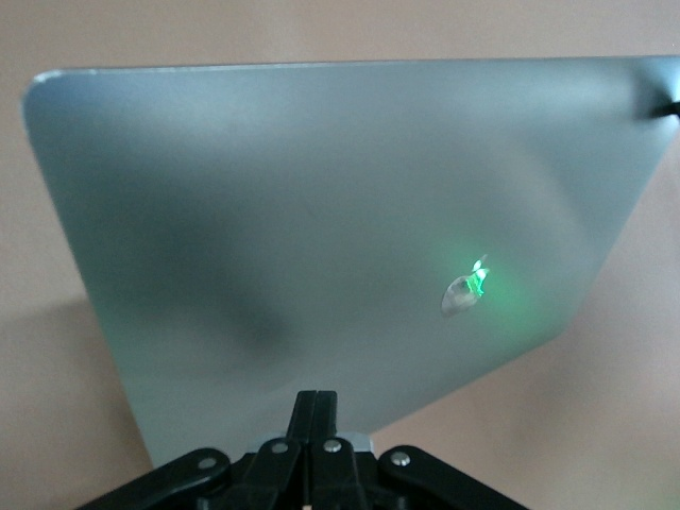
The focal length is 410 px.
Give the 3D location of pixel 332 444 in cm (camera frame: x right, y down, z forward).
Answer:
(-0.3, 5.3, 11.8)

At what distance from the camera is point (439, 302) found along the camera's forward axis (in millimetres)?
219

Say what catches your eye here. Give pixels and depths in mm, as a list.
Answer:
- lid [320, 214]: 147 mm

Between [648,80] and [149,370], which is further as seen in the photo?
[648,80]

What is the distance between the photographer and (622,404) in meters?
0.396

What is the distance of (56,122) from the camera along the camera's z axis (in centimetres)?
9.3

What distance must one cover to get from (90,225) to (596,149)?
9.15 inches

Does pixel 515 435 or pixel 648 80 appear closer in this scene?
pixel 648 80

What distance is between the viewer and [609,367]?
0.394m

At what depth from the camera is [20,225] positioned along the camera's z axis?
0.194m

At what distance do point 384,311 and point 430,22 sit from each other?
256 mm

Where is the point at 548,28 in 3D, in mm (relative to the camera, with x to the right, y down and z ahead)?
(199, -224, 395)

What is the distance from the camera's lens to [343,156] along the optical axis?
13.9 cm

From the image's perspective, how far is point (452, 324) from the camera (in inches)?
9.45

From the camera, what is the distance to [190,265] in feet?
0.435

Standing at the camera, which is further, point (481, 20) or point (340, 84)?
point (481, 20)

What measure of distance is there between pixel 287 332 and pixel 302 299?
0.057ft

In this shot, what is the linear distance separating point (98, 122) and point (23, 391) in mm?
155
